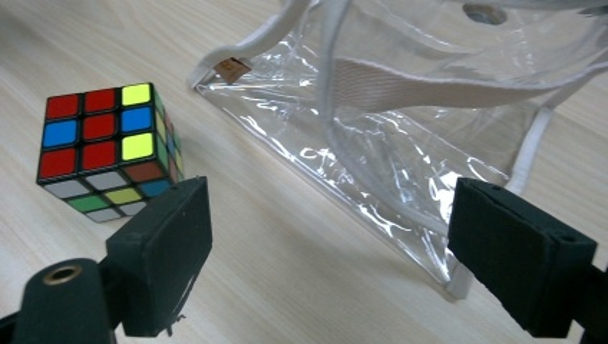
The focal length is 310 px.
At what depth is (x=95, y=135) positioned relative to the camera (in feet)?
0.53

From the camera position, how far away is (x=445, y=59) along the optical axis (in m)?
0.30

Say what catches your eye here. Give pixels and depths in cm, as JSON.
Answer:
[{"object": "cube", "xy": [108, 146], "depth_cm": 15.7}, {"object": "bag", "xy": [400, 122], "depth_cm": 25.3}]

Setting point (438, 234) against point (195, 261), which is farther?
point (438, 234)

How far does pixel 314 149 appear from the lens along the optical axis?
0.769ft

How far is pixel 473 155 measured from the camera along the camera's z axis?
243 millimetres

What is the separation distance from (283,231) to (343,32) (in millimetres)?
209

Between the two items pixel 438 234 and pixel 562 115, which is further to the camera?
pixel 562 115

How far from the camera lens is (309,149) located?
0.768 feet

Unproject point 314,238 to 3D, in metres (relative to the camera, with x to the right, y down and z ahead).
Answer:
(0.007, 0.043, 0.201)

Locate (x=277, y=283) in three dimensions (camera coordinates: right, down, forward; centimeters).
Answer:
(-1.6, 6.7, 18.6)

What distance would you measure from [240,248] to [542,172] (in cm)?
23.5

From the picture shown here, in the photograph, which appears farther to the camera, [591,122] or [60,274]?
[591,122]

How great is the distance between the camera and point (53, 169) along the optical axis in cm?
15.0

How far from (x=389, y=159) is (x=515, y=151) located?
0.11 metres

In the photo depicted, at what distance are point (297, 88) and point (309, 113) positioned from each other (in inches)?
1.13

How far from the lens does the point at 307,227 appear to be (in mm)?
205

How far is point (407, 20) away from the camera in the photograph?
0.32 meters
